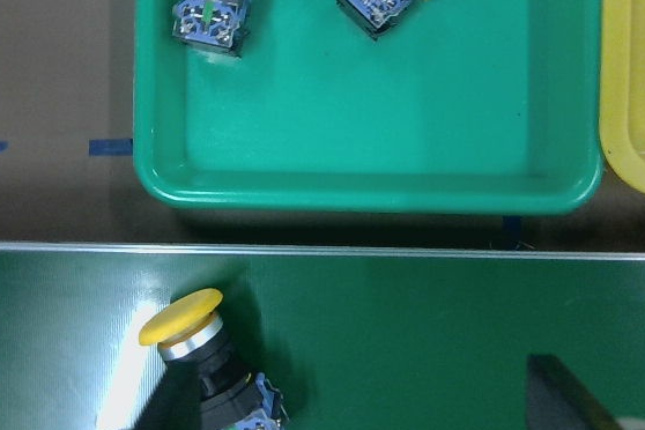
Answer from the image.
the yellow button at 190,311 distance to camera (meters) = 0.24
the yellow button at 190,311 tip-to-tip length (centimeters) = 4
